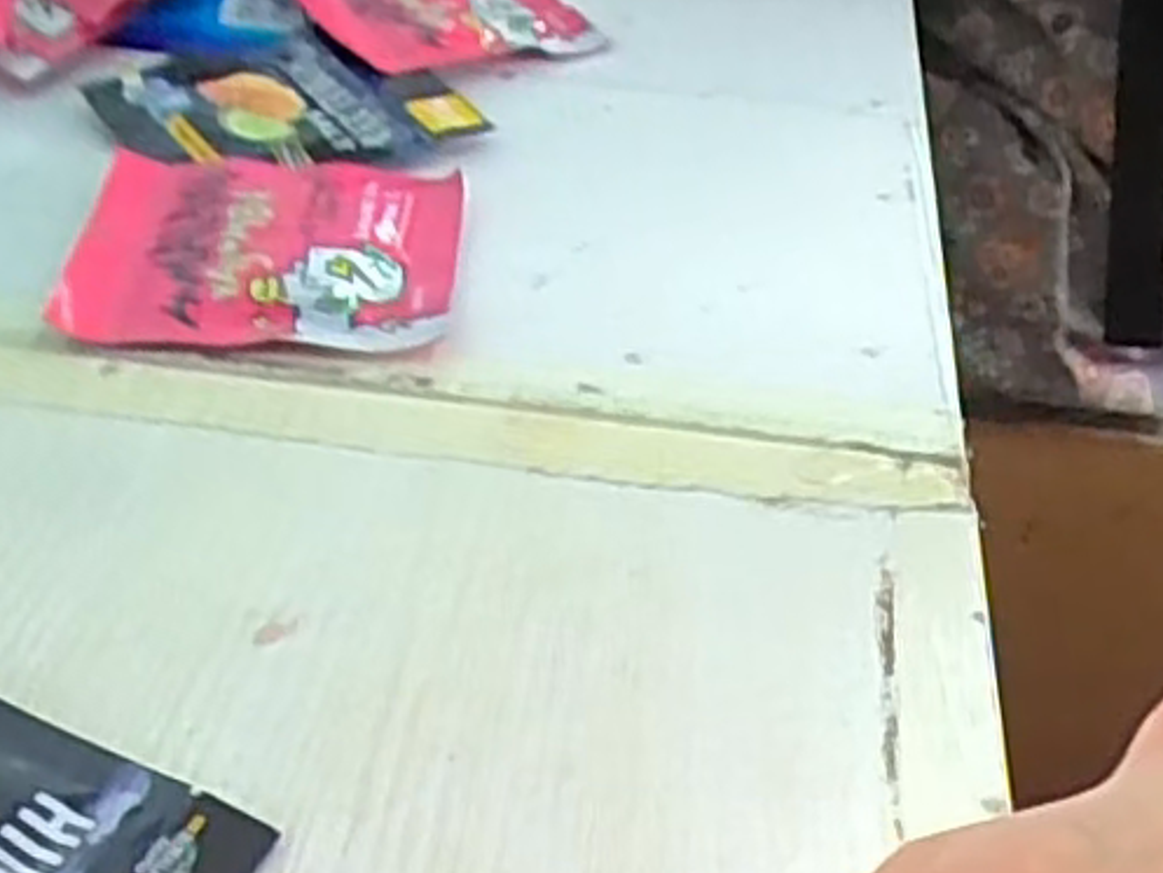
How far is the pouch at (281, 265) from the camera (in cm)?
42.0
